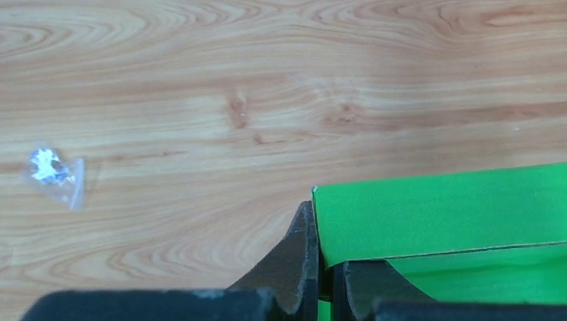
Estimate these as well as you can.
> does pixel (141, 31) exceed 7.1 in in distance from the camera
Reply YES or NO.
YES
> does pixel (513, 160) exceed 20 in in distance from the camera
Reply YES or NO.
NO
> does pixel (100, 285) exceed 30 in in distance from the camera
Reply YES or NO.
NO
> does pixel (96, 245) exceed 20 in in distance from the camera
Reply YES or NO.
NO
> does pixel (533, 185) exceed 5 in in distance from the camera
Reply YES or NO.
NO
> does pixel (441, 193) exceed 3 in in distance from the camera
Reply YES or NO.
YES
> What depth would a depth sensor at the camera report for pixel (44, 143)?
Roughly 14.0 in
